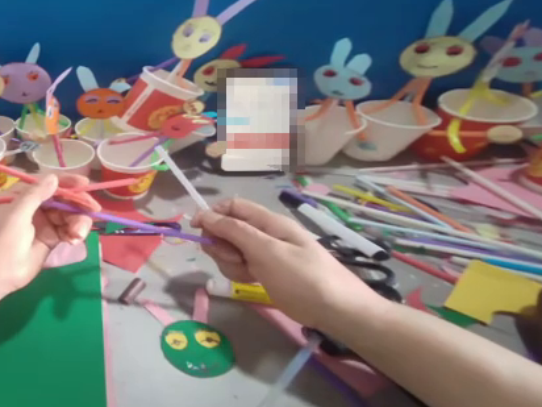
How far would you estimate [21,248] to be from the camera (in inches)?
10.74

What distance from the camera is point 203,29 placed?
1.450ft

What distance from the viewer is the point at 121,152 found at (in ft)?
1.545

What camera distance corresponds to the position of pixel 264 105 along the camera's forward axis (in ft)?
1.779

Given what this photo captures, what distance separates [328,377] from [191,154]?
324mm

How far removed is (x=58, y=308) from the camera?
368mm

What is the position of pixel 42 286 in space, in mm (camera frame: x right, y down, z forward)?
(-187, 113, 377)

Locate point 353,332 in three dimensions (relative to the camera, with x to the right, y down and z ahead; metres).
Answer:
(0.039, 0.098, 0.330)

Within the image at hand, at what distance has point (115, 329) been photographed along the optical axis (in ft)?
1.232

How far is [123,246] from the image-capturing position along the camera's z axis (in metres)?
0.440

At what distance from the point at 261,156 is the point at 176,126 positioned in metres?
0.131

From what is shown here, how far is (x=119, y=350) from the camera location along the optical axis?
0.361 metres

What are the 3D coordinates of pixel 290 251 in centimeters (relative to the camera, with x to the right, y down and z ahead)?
(1.0, 3.9, 32.3)

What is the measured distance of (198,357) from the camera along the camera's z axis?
0.387 meters
